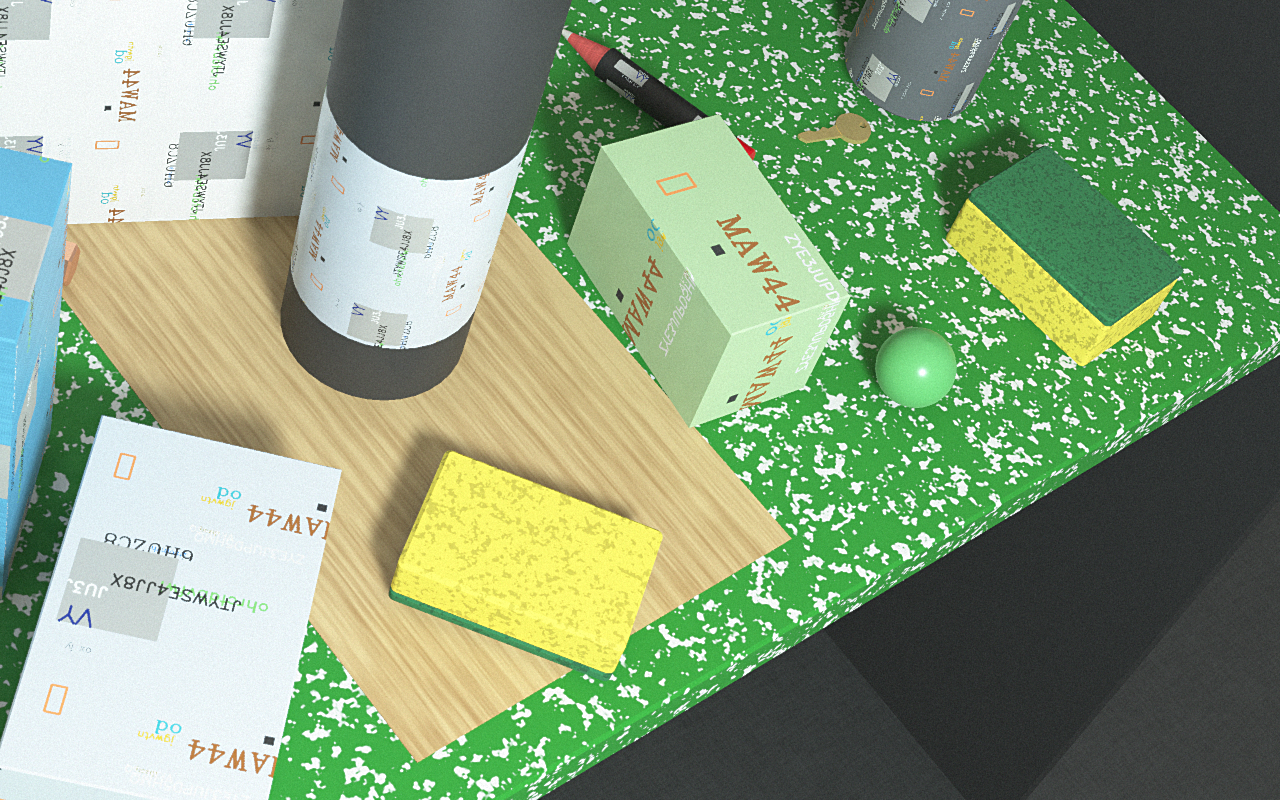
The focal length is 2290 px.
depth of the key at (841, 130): 123.7cm
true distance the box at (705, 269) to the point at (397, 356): 14.7cm
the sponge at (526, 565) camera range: 98.8cm
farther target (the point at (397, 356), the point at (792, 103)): The point at (792, 103)
